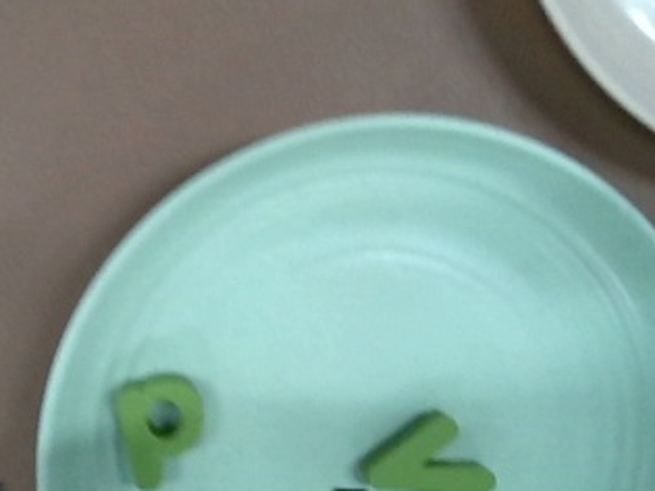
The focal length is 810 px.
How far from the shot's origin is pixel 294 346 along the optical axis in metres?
0.238

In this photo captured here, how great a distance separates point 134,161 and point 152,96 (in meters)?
0.020

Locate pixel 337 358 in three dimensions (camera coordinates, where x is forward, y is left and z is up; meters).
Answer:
(0.240, -0.002, -0.033)

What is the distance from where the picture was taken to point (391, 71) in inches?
9.57

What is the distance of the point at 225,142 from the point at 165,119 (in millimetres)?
19

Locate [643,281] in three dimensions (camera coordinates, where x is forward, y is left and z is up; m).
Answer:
(0.231, -0.084, -0.010)

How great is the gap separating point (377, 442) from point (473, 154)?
89mm

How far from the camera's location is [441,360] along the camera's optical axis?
0.244 m

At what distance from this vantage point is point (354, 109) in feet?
0.795

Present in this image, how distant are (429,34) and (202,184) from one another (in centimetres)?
8.4

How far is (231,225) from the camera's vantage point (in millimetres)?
228

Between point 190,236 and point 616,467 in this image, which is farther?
point 616,467

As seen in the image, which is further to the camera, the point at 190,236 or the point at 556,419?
the point at 556,419

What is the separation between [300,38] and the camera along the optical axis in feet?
0.780

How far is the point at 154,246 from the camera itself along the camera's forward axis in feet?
0.715

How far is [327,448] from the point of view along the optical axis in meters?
0.242

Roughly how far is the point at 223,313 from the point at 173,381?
24 mm

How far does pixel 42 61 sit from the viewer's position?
0.225 meters

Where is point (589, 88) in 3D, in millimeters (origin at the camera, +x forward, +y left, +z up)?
(253, -77, 47)

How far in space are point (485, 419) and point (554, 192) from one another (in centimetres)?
7.0
